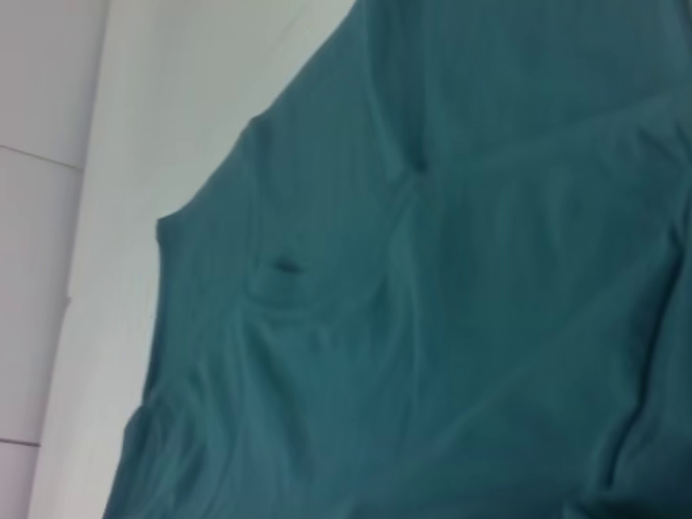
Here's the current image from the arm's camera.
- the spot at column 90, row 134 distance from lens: 119.4 centimetres
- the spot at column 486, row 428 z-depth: 31.9 centimetres
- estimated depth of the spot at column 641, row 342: 26.6 centimetres
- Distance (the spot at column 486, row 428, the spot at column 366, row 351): 10.4 centimetres
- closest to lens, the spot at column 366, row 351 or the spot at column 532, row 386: The spot at column 532, row 386
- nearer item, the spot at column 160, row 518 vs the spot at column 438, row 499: The spot at column 438, row 499
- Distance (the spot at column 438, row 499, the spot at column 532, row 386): 6.4 centimetres
